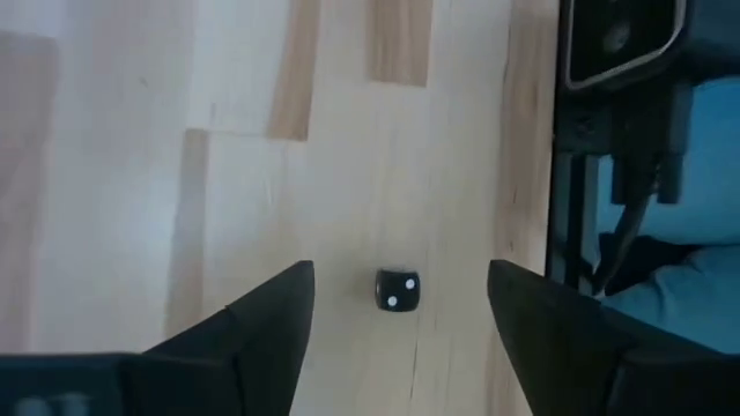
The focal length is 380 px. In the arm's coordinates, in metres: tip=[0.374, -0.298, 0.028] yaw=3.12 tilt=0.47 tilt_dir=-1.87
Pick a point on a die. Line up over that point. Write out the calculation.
Die: pixel (397, 283)
Going straight down, the gripper lands at: (390, 271)
Error right in the picture ≈ 0.002 m
Error up in the picture ≈ -0.004 m
Picture right, in the arm's axes = (cos(yaw), sin(yaw)) = (cos(3.12), sin(3.12)) = (-1.000, 0.022)
Picture up, in the arm's axes = (-sin(yaw), cos(yaw)) = (-0.022, -1.000)
Move = error right * picture right + error up * picture up = 0.002 * (-1.000, 0.022) + (-0.004) * (-0.022, -1.000) = (-0.002, 0.004) m
New position = tip + move = (0.374, -0.298) + (-0.002, 0.004) = (0.372, -0.294) m
Distance to move = sqrt((-0.002)^2 + 0.004^2) = 0.004 m
Lined up already (within 0.02 m)? 0.004 < 0.02, so yes
